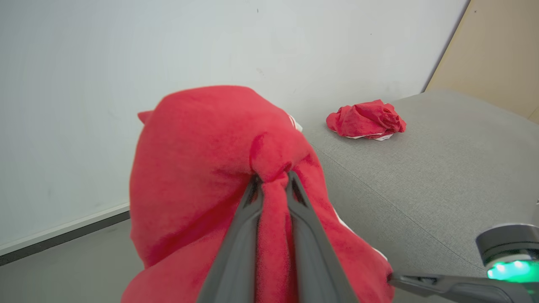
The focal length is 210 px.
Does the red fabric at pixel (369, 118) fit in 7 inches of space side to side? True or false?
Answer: true
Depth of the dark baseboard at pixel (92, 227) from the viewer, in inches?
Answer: roughly 24.9 inches
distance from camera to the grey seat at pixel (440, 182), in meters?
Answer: roughly 0.439 meters
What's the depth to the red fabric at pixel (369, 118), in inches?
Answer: roughly 20.1 inches
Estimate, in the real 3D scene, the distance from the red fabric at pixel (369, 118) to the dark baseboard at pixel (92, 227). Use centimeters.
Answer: roughly 88.7 centimeters
